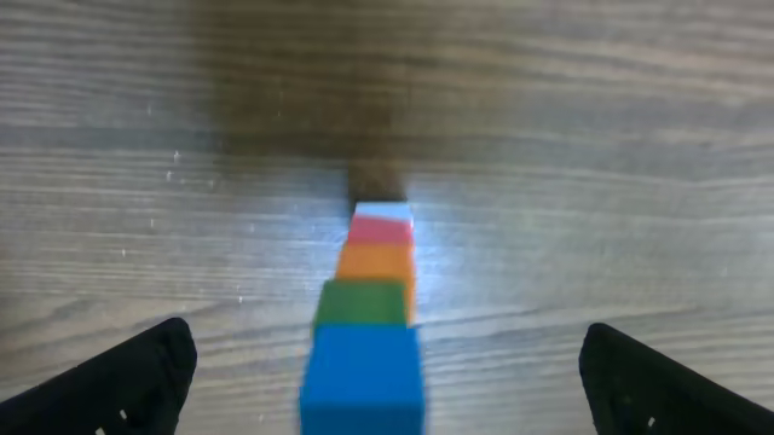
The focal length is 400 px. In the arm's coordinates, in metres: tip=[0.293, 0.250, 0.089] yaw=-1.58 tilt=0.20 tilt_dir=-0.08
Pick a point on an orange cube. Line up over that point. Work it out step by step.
Orange cube: at (377, 262)
Spot straight below the gripper: (386, 343)
Offset right in the picture ≈ -0.003 m
Offset up in the picture ≈ 0.006 m
Picture right, in the arm's axes = (cos(yaw), sin(yaw)) = (cos(-1.58), sin(-1.58)) = (-0.009, -1.000)
Picture up, in the arm's axes = (-sin(yaw), cos(yaw)) = (1.000, -0.009)
Move = offset right × picture right + offset up × picture up = -0.003 × (-0.009, -1.000) + 0.006 × (1.000, -0.009) = (0.006, 0.003) m
Goal = tip + move = (0.293, 0.250) + (0.006, 0.003) = (0.299, 0.253) m
Length of the move = √(0.006² + 0.003²) = 0.007 m
Lined up before the move (within 0.02 m)? 0.007 < 0.02, so yes
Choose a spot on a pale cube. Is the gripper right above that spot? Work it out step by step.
Pale cube: at (386, 214)
Spot straight below the gripper: (386, 343)
Offset right in the picture ≈ 0.000 m
Offset up in the picture ≈ 0.008 m
Picture right, in the arm's axes = (cos(yaw), sin(yaw)) = (cos(-1.58), sin(-1.58)) = (-0.009, -1.000)
Picture up, in the arm's axes = (-sin(yaw), cos(yaw)) = (1.000, -0.009)
Move = offset right × picture right + offset up × picture up = 0.000 × (-0.009, -1.000) + 0.008 × (1.000, -0.009) = (0.008, 0.000) m
Goal = tip + move = (0.293, 0.250) + (0.008, 0.000) = (0.301, 0.250) m
Length of the move = √(0.008² + 0.000²) = 0.008 m
Lined up (within 0.02 m)? 0.008 < 0.02, so yes
